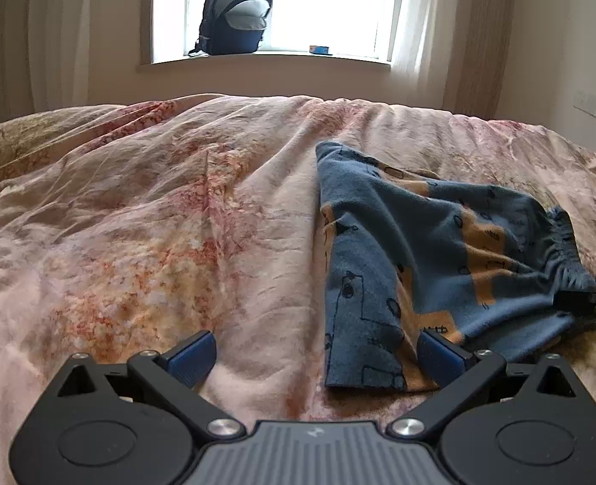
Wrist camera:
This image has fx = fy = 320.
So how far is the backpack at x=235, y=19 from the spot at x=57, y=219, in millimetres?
Roughly 1539 mm.

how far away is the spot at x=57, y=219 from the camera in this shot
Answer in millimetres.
Approximately 221 mm.

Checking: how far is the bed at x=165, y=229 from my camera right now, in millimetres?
Estimated at 209 mm.

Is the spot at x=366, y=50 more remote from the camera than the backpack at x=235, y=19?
yep

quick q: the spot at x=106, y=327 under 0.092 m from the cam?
nope

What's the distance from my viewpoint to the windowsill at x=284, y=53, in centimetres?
It's about 138.0 cm away.

